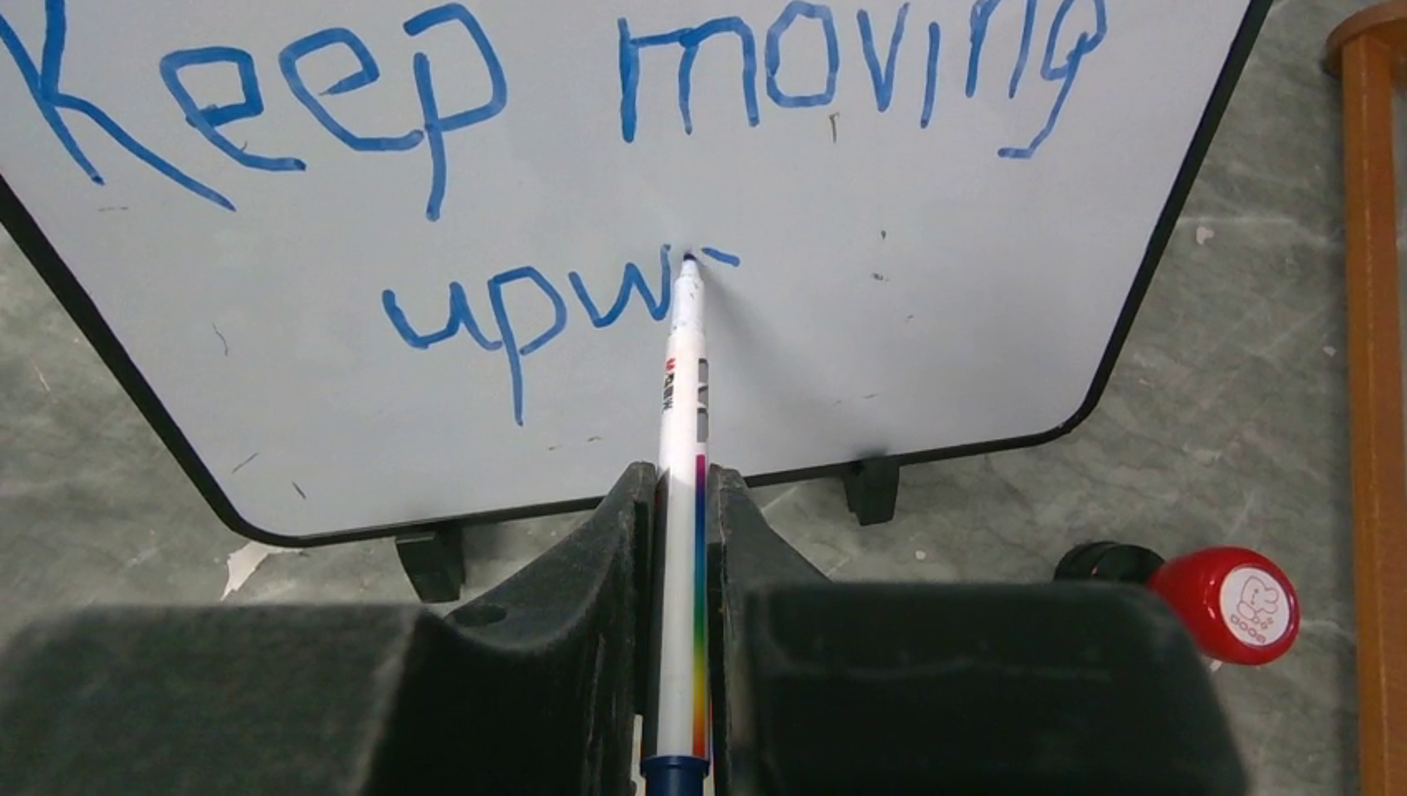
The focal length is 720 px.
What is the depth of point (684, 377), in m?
0.159
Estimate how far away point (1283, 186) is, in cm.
33.9
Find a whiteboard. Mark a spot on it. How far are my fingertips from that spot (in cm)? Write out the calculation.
Where the fingertips would meet: at (688, 485), depth ≈ 14.9 cm
Whiteboard: at (359, 203), depth ≈ 16.9 cm
Forward = object depth - fingertip depth = 16.9 - 14.9 = 2.0 cm
Right of the fingertips ≈ -7.9 cm
Down from the fingertips ≈ -6.4 cm
Total distance = √(forward² + right² + down²) = √(2.0² + (-7.9)² + (-6.4)²) = 10.4 cm
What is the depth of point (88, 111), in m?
0.149
